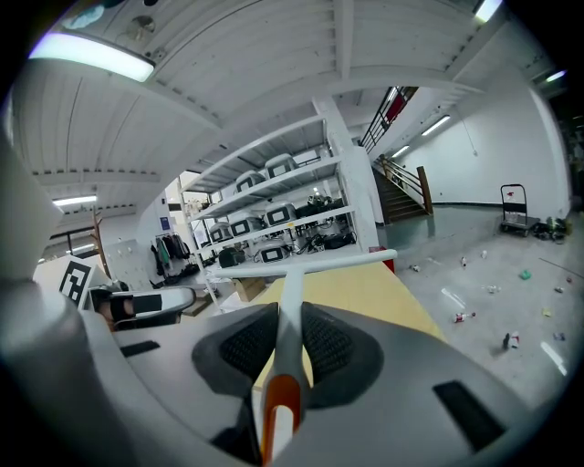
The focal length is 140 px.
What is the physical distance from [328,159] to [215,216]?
5.605 feet

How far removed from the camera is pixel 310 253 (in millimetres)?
1507

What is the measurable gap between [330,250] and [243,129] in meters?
2.101

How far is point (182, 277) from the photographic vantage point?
3.746 meters

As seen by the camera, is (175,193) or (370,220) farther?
(175,193)

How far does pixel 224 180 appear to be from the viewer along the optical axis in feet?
5.785

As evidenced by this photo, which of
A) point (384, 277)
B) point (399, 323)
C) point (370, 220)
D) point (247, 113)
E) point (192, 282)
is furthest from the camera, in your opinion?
point (192, 282)

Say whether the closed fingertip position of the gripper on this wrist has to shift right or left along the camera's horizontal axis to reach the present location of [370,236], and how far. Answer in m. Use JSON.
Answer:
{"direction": "right", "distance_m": 0.896}

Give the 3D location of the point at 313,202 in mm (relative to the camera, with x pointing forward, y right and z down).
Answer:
(1367, 234, -344)

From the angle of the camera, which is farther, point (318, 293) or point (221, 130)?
point (221, 130)

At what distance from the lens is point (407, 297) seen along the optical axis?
324 millimetres

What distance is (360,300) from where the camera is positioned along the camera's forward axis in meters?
0.407

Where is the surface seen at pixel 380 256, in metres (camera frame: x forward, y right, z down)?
(0.165, 0.121, 0.027)

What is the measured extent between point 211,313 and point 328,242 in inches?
84.07

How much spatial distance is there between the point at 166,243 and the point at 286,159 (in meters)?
4.481

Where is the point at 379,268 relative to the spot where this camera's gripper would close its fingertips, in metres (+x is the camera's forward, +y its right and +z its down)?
(0.451, 0.409, 0.091)

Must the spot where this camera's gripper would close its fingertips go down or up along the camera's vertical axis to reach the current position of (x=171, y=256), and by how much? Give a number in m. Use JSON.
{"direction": "down", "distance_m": 0.561}

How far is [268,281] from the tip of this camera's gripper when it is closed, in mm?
2121

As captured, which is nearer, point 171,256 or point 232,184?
point 232,184

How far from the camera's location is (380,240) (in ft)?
8.598

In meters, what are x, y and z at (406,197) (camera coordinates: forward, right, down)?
(3.315, 3.437, -1.170)

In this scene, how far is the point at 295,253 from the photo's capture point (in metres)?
1.677

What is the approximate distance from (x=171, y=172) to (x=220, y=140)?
136.8 centimetres

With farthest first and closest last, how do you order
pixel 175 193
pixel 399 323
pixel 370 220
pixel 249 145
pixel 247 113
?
1. pixel 175 193
2. pixel 247 113
3. pixel 370 220
4. pixel 249 145
5. pixel 399 323

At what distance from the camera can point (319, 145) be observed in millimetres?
1518

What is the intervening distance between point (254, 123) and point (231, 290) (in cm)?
287.2

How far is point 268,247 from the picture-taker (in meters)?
1.534
